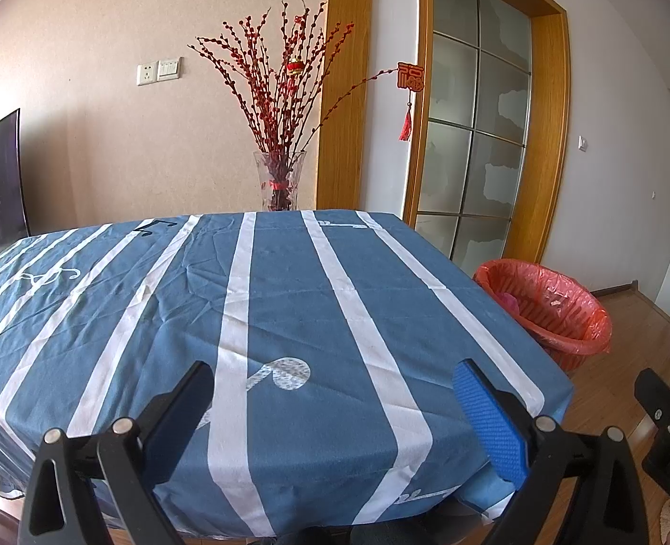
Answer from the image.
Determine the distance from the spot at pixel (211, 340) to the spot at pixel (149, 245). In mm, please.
326
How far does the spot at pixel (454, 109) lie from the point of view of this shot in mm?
1263
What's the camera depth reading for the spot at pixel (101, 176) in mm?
814
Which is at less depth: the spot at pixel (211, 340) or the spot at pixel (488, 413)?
spot at pixel (488, 413)
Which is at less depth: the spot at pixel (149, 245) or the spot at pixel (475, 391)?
spot at pixel (475, 391)
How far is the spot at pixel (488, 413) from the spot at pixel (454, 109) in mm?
1596
